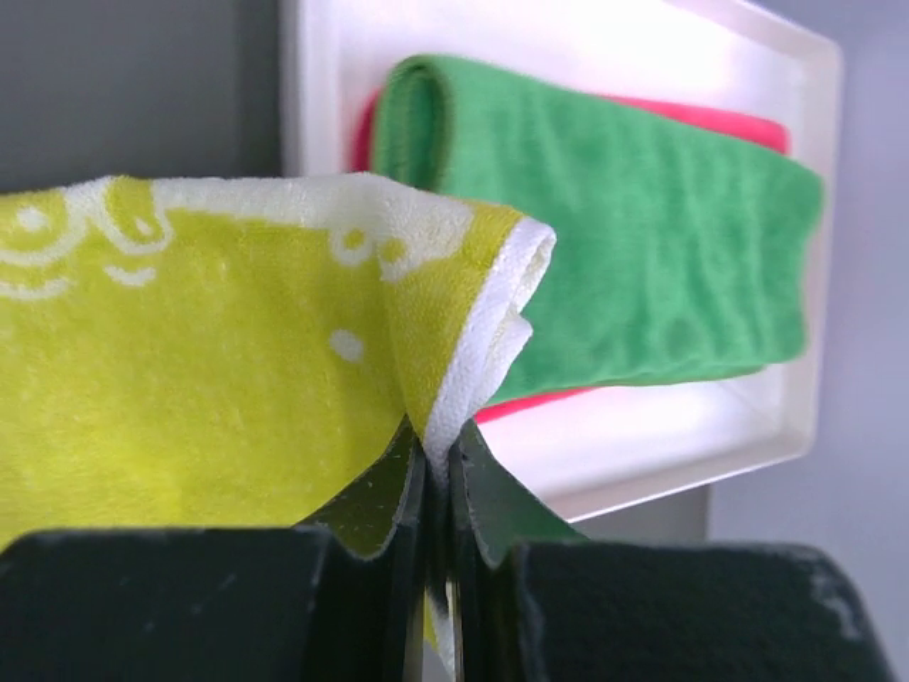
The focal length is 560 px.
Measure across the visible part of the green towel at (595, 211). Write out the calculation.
Actual size ≈ 15.0 cm
Opposite edges: (542, 392), (626, 107)
Size in the image = √((626 − 542)² + (392 − 107)²) = 297 px
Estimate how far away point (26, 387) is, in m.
0.184
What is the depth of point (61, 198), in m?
0.178
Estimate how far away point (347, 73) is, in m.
0.218
